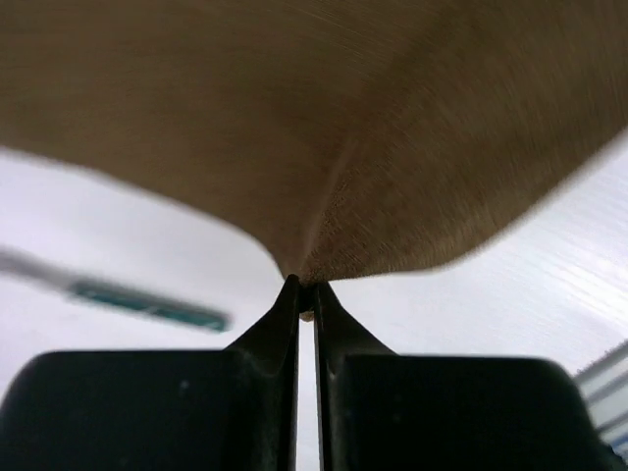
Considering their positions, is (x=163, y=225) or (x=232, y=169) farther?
(x=163, y=225)

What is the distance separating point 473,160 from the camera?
0.608 ft

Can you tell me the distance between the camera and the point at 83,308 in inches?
12.48

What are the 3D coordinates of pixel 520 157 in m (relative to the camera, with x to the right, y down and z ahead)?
(0.100, -0.039, 0.185)

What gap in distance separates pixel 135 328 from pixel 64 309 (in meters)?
0.065

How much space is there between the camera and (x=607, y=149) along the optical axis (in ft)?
0.604

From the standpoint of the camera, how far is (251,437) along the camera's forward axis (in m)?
0.040

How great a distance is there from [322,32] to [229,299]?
18.8 centimetres

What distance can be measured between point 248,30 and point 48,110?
13.5 cm

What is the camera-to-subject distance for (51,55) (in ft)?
0.665

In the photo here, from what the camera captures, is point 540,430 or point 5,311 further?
point 5,311

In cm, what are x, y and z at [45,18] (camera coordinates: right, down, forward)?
(-13.6, -11.1, 19.2)

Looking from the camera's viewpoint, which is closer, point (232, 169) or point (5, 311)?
point (232, 169)

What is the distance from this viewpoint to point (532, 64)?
0.158 meters

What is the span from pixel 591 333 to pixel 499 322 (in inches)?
2.19

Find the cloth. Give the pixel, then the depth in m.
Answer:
(343, 128), 0.192 m

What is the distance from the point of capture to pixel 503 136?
17.9 centimetres

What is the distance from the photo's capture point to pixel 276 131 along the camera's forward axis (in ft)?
0.668
